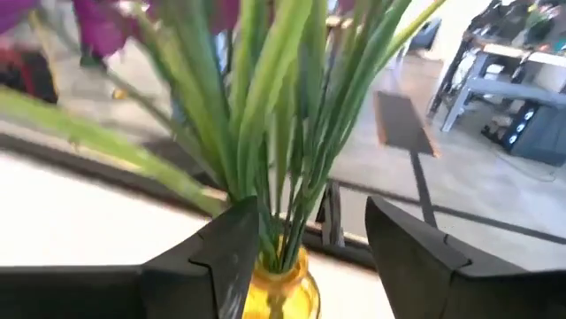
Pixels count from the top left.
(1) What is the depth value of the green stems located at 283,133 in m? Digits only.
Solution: 0.11
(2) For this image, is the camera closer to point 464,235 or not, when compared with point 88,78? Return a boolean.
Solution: True
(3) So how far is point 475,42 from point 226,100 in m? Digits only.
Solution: 3.31
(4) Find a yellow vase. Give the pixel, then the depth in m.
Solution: 282,288, 0.14 metres
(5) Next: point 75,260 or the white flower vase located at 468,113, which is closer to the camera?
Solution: Not in this picture
